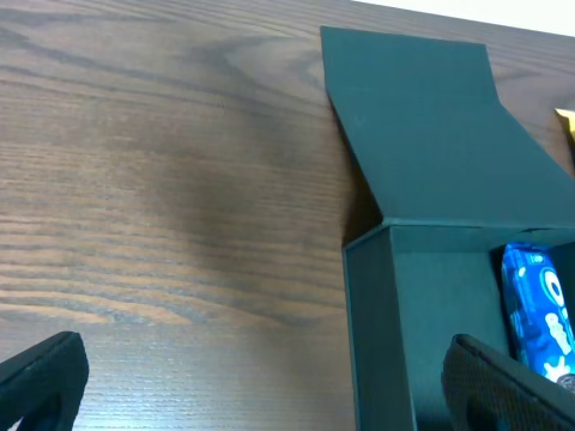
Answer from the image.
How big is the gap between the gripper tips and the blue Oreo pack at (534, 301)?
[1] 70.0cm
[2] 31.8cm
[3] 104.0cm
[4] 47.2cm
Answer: [2] 31.8cm
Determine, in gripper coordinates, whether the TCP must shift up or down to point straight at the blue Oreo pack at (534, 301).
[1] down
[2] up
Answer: [1] down
